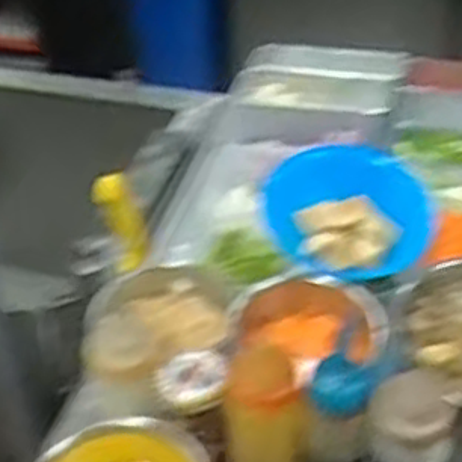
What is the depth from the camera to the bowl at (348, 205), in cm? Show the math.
Opposite edges: (259, 210), (437, 210)
Actual size across the line of sight ≈ 18.6 cm
Size in pixels = 437 − 259 = 178 px
Focal length ≈ 920 px
Depth = focal length × actual size ÷ size in pixels = 920 × 18.6 ÷ 178 = 96.1 cm
